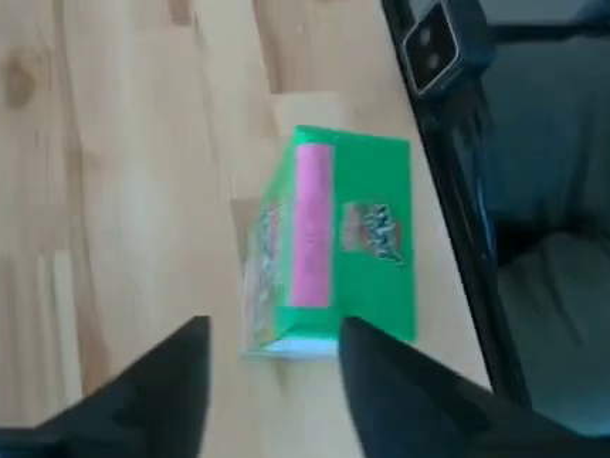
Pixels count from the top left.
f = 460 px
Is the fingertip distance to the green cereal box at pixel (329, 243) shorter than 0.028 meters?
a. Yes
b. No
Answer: b
